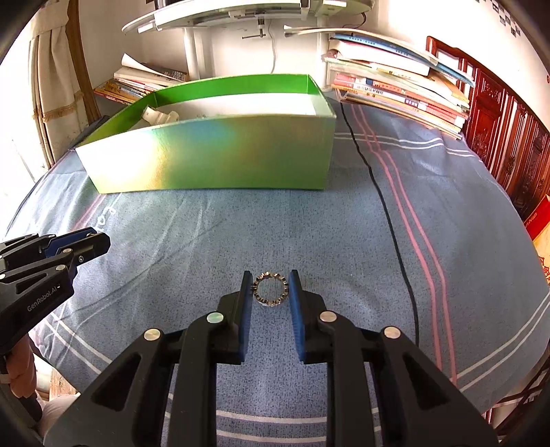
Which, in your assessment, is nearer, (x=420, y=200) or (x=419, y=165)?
(x=420, y=200)

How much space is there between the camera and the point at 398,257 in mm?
142

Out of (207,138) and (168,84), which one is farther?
(168,84)

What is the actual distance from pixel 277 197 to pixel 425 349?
17.2 centimetres

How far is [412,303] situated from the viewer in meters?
0.116

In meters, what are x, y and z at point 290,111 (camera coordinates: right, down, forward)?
(0.031, -0.178, 0.304)

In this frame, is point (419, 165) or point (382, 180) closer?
point (382, 180)

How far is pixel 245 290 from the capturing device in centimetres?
10.1

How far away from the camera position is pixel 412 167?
21.6 centimetres

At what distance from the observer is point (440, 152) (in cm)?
23.7

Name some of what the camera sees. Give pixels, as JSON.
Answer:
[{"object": "thin black cable", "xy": [386, 212]}]

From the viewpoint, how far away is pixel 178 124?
14.3 cm

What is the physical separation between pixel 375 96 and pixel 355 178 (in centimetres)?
27.3

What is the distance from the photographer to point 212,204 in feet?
0.608

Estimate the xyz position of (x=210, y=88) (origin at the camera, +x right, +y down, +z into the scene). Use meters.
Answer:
(-0.099, -0.220, 0.284)

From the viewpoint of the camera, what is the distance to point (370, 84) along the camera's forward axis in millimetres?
284

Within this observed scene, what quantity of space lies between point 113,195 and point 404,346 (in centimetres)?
29.2

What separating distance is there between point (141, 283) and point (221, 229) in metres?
0.079
